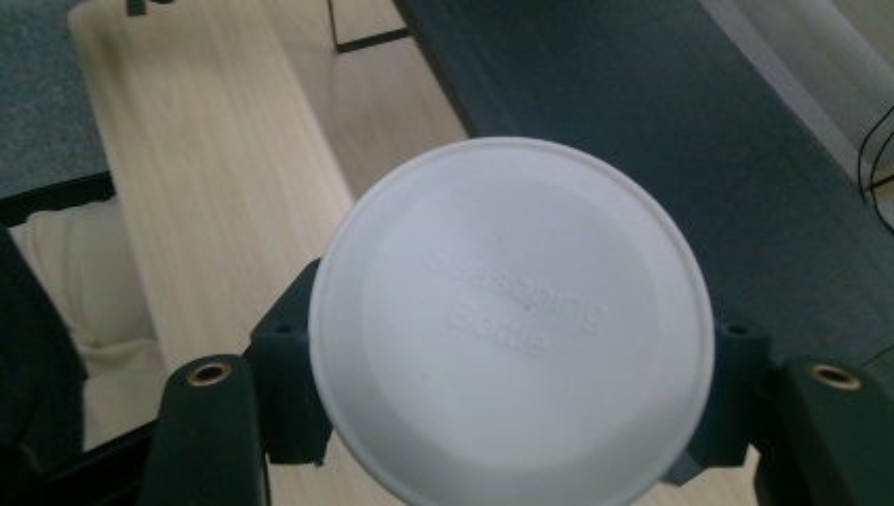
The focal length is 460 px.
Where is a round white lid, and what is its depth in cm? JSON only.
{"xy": [513, 329], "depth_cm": 7.7}
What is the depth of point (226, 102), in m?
0.538
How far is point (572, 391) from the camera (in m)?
0.074
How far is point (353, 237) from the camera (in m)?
0.081
